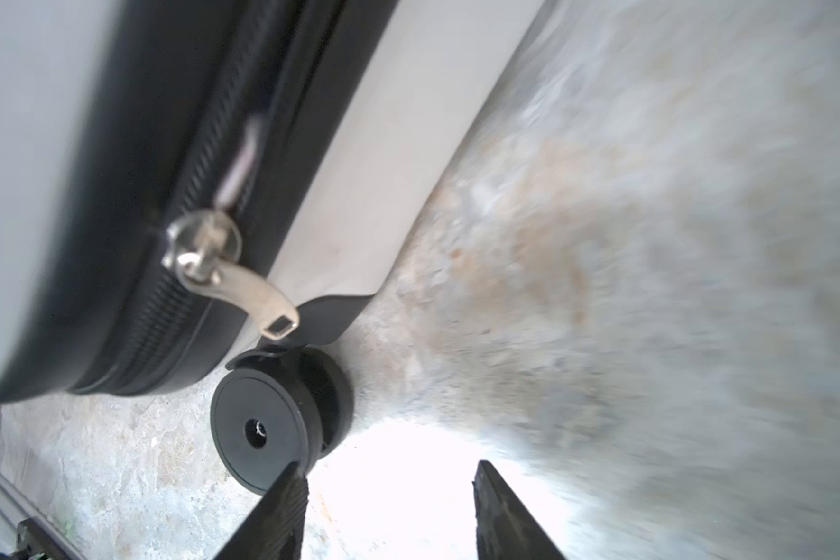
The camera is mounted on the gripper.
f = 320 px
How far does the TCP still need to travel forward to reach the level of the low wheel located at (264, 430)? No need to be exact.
Counting only the direction the gripper points, the low wheel located at (264, 430) is ahead of the jaw tips by 5 cm.
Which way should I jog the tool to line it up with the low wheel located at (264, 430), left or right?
Relative to the end effector, the low wheel located at (264, 430) falls on the left.
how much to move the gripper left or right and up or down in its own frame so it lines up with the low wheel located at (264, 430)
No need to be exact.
In the gripper's own frame, pointing the fingers straight at the low wheel located at (264, 430) calls for a shift of 5 cm to the left and 3 cm down.
